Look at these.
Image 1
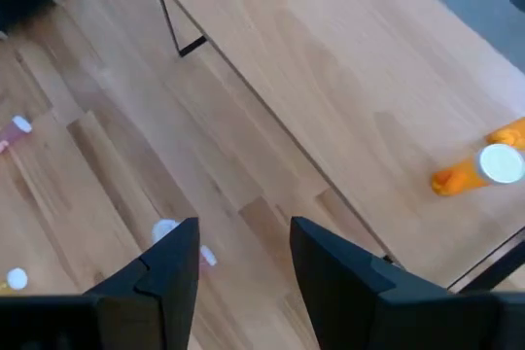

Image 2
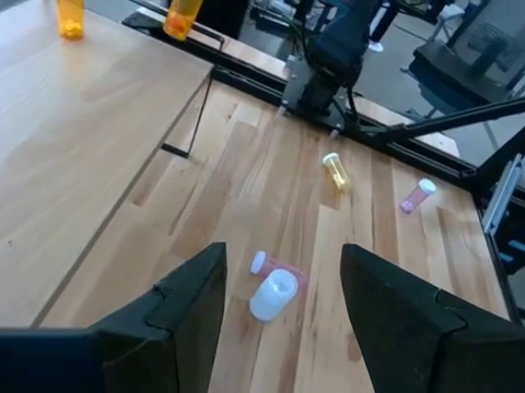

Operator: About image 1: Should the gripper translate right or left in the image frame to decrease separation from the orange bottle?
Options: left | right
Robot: right
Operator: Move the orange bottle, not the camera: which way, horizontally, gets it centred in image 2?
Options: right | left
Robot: right
